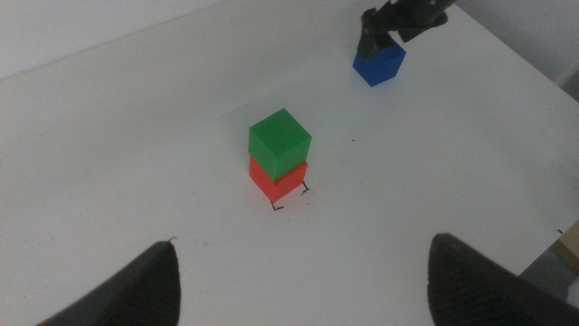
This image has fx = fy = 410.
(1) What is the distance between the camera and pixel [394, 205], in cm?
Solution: approx. 52.5 cm
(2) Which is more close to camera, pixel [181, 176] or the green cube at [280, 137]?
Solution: the green cube at [280, 137]
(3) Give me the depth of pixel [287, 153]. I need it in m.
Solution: approx. 0.429 m
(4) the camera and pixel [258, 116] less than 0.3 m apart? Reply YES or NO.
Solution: NO
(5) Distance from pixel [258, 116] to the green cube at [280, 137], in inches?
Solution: approx. 6.0 in
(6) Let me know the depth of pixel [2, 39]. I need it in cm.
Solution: approx. 53.5 cm
